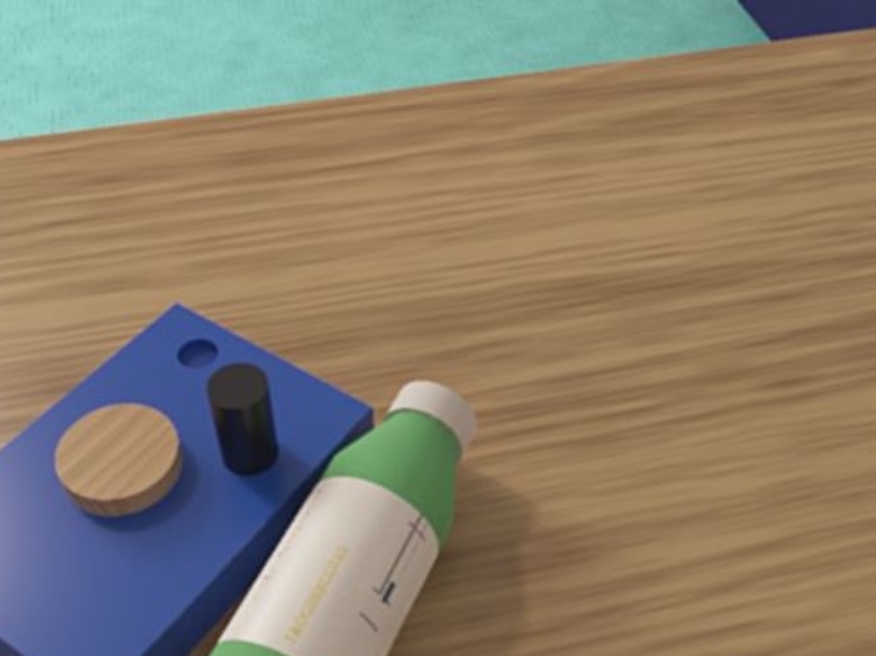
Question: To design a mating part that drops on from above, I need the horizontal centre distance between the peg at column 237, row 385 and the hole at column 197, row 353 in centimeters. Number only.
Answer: 5.2

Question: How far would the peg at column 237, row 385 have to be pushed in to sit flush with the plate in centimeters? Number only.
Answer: 3.5

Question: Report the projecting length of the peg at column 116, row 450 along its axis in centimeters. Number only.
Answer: 0.9

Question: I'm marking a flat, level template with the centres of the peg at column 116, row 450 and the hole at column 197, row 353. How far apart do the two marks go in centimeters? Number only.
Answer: 5.5

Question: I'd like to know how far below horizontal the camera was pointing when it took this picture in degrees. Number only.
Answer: 46

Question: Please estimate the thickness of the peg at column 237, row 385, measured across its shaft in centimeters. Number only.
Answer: 2.0

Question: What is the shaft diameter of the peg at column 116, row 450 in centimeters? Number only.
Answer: 4.0

